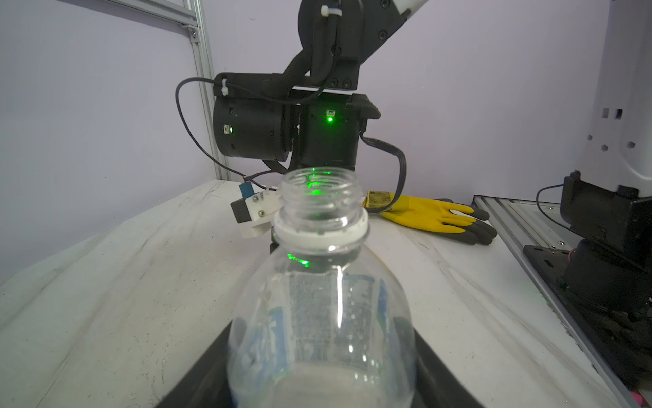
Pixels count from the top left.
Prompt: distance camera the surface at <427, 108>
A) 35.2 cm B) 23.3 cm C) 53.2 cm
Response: C

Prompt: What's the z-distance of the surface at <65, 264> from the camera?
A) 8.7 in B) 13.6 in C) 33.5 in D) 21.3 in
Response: B

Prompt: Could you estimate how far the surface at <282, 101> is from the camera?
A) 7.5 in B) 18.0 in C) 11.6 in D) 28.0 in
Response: A

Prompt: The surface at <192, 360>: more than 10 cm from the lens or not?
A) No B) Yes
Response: B

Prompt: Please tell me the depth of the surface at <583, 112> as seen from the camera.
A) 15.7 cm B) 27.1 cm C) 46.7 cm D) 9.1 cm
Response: C

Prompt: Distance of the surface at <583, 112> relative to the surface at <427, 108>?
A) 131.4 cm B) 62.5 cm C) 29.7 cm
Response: C

